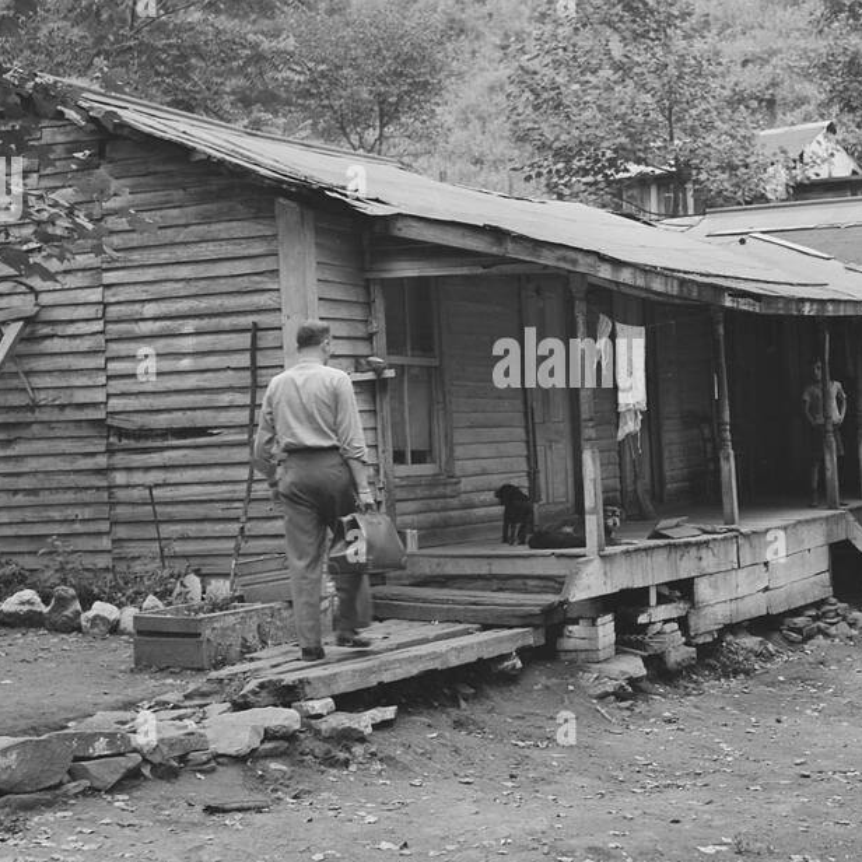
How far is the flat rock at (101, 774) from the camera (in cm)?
764.8
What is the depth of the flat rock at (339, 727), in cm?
893.0
